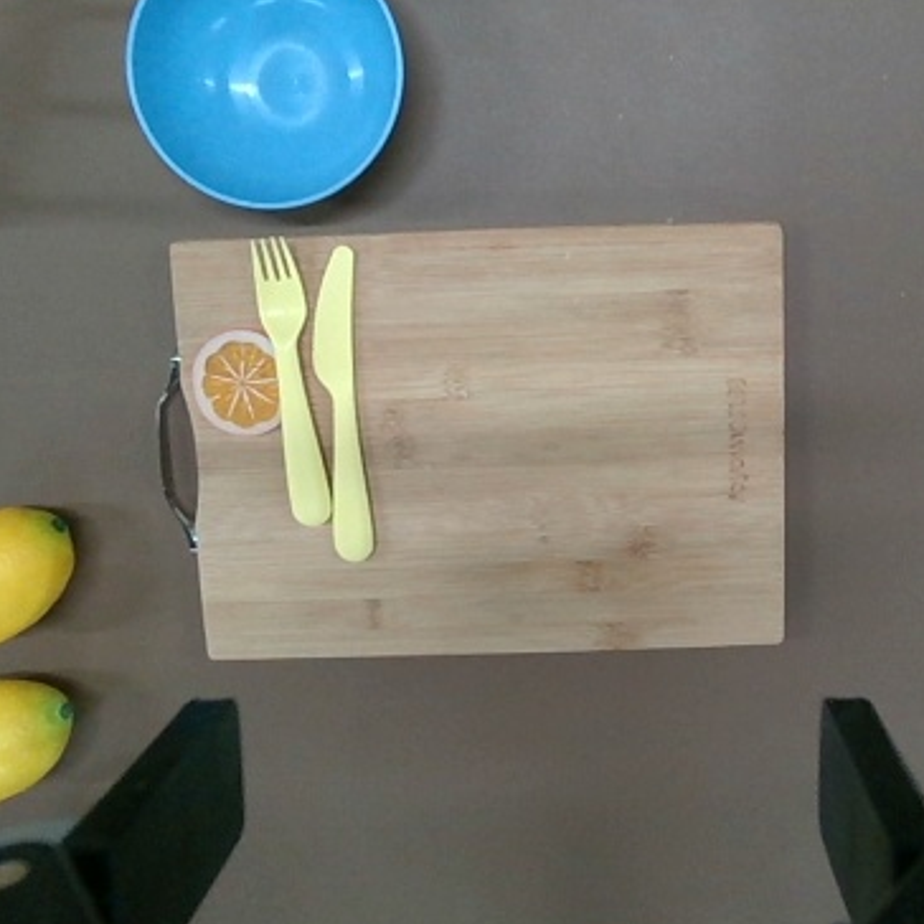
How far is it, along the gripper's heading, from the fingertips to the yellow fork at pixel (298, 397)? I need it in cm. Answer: 37.1 cm
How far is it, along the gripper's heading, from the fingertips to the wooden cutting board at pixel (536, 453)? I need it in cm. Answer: 37.9 cm
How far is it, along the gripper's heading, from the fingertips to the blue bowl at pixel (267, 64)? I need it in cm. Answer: 36.8 cm
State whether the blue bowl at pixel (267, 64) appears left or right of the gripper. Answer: left
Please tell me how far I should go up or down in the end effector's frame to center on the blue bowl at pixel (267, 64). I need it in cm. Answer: up: 18.0 cm
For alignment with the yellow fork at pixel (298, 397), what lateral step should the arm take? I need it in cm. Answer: left: 15.1 cm
